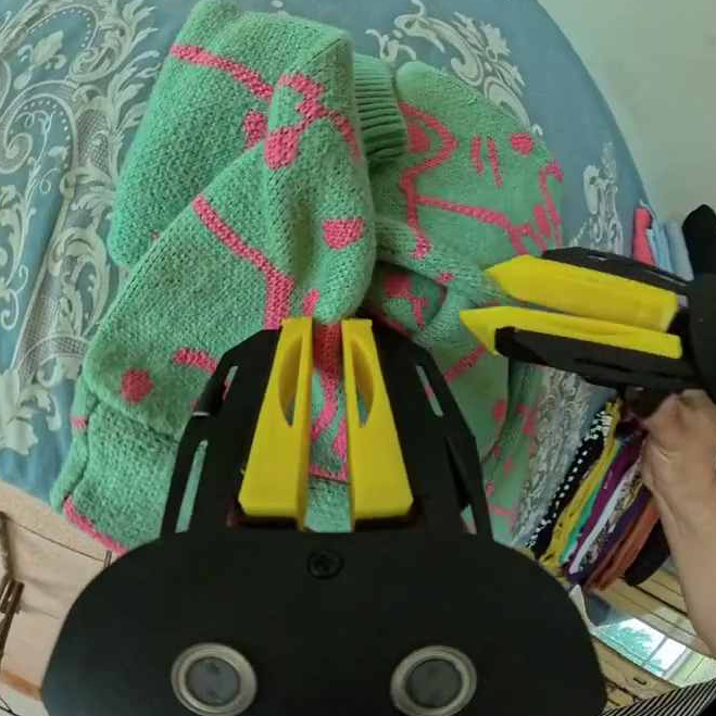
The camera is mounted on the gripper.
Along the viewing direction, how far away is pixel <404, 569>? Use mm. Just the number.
51
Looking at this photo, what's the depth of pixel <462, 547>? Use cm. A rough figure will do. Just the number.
5
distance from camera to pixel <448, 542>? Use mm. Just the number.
55
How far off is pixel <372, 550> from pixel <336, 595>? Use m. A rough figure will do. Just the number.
0.01
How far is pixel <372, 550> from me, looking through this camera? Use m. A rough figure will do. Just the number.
0.05
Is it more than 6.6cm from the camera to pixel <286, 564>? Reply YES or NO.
NO
